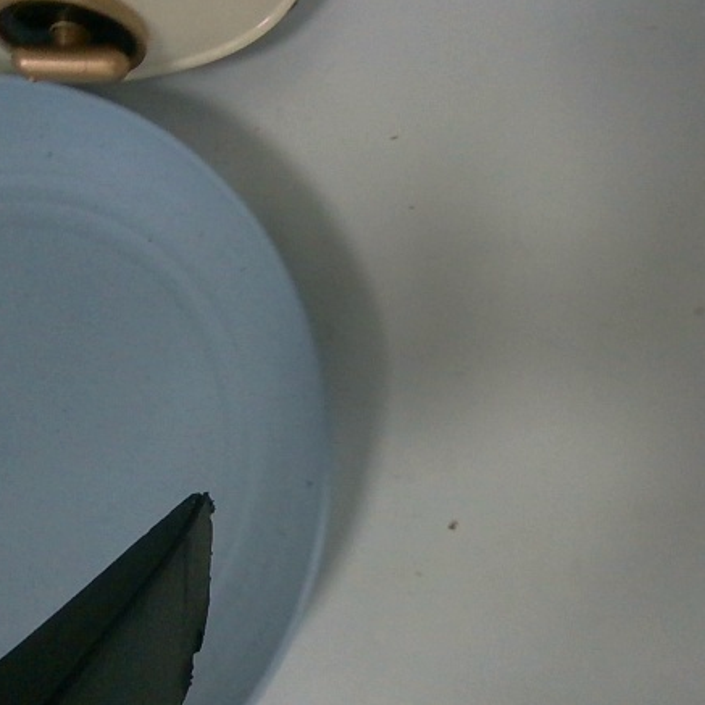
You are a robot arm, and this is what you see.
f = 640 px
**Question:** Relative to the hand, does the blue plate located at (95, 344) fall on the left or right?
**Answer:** Left

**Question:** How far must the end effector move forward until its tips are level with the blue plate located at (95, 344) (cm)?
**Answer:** Approx. 10.2 centimeters

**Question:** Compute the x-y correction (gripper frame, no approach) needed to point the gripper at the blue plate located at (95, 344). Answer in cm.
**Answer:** 10.4 centimeters left, then 3.0 centimeters down

